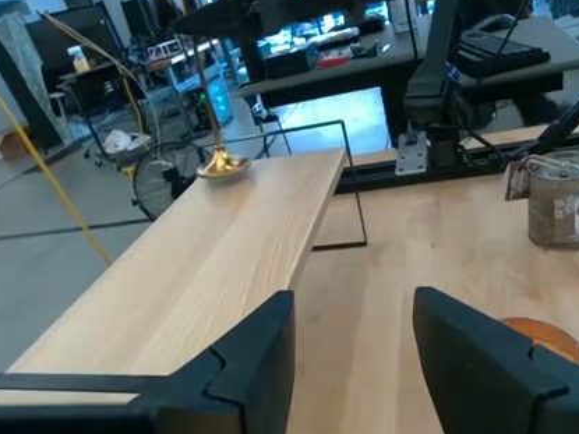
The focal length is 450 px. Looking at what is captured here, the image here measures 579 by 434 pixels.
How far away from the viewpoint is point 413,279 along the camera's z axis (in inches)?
20.76

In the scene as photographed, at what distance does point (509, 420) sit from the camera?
0.206ft

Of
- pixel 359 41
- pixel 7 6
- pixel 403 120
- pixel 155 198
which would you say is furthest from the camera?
pixel 7 6

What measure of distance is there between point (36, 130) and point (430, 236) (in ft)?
17.692

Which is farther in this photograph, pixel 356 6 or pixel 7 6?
pixel 7 6

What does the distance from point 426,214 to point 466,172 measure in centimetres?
12.5

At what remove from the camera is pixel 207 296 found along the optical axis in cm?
34.6

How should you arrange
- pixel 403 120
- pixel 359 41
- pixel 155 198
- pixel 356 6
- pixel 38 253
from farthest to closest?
pixel 38 253 > pixel 155 198 > pixel 359 41 > pixel 403 120 > pixel 356 6

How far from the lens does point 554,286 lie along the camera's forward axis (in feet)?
1.485

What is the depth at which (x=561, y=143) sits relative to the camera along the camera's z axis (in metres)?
0.682

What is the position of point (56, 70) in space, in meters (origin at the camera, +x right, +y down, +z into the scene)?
(-2.090, -1.316, 4.153)

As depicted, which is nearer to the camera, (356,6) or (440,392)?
(440,392)

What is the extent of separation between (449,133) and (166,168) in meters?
2.146

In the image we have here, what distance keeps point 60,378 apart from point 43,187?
4986 mm

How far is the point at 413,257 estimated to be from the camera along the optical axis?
564 mm

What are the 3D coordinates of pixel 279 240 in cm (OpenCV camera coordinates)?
(-0.8, 2.1, 39.3)

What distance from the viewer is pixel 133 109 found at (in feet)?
14.471

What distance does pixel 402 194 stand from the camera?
2.362 ft

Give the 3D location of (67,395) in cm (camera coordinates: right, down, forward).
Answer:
(-13.7, 11.1, 28.2)

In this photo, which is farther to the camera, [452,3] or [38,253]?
[38,253]

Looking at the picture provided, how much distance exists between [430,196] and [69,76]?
4088 millimetres

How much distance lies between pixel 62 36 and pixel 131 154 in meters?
1.164

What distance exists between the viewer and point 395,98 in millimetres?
1023
